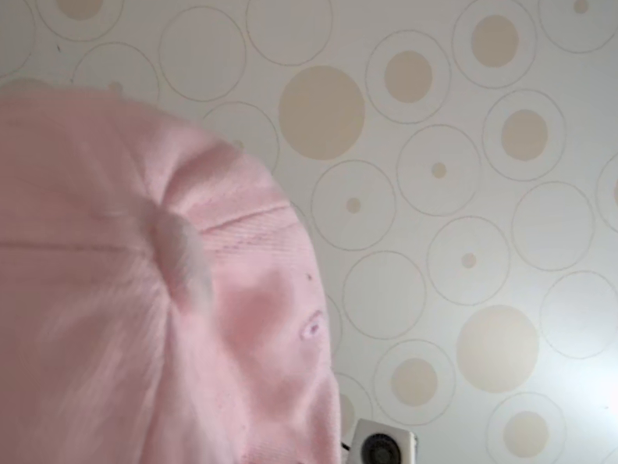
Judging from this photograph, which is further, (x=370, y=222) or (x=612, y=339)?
(x=612, y=339)

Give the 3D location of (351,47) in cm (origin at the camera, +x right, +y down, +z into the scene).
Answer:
(4.7, -20.8, 63.5)

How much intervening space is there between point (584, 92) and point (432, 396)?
0.396 metres

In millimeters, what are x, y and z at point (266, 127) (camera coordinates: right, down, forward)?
(-55, -119, 629)

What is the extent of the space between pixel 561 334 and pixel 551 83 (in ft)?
0.956

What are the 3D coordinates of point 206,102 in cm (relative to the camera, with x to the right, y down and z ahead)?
(-12.6, -14.6, 61.3)

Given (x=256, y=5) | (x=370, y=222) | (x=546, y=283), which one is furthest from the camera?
(x=546, y=283)

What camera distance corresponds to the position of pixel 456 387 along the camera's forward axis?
2.304ft

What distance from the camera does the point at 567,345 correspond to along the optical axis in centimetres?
72.0

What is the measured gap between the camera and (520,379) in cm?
71.5

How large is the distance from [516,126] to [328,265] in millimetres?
278

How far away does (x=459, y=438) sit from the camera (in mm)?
711

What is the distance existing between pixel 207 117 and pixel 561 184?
17.39 inches

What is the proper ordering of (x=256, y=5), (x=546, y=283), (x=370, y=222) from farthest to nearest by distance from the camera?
(x=546, y=283)
(x=370, y=222)
(x=256, y=5)

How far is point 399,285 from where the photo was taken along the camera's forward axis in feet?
2.219

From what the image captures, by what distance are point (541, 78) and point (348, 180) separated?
0.261 m

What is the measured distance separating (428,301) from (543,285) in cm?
14.5

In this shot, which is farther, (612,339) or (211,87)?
(612,339)

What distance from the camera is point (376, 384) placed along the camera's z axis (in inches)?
27.00

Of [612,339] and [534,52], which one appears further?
[612,339]

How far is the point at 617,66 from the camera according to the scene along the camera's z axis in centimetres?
69.2

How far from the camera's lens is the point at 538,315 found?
2.326 ft

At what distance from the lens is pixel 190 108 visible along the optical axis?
61.1 cm
